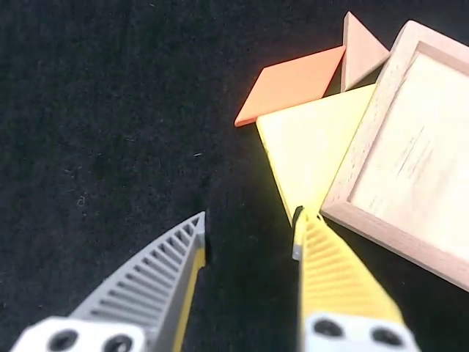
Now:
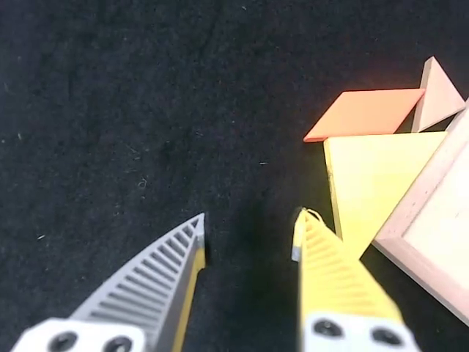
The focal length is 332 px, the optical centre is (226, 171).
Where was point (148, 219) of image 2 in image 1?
[93, 235]
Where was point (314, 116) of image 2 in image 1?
[241, 98]
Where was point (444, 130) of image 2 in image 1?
[374, 82]
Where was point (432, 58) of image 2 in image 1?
[349, 13]
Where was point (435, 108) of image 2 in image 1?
[359, 62]
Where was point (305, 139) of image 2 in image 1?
[236, 123]
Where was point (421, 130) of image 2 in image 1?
[348, 88]
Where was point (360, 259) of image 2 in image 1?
hidden
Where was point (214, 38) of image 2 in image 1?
[127, 42]
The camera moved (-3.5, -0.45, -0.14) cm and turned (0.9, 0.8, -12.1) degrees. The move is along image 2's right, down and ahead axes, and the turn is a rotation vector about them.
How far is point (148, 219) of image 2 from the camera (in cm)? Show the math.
Same point in image 1: (93, 235)
Lens distortion: small
With the camera's turn undone = (93, 235) rotated by (-0.9, -0.8, 12.1) degrees = (76, 211)
Shift in x = 76 - 148 = -72 px
Pixels from centre = 76 - 226 = -150 px
Depth = (focal length · move right - pixels from centre · move ahead) / shift = (332 · (-3.5) - (-150) · (-0.14)) / (-72) = (-1162 - 21) / (-72) = -1183 / (-72) = 16.4 cm
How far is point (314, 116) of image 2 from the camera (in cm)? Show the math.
Same point in image 1: (241, 98)
Lens distortion: small
With the camera's turn undone = (241, 98) rotated by (-0.9, -0.8, 12.1) degrees = (251, 108)
Shift in x = 251 - 314 = -63 px
Pixels from centre = 251 - 226 = 25 px
Depth = (focal length · move right - pixels from centre · move ahead) / shift = (332 · (-3.5) - 25 · (-0.14)) / (-63) = (-1162 - (-3.5)) / (-63) = -1158.5 / (-63) = 18.4 cm
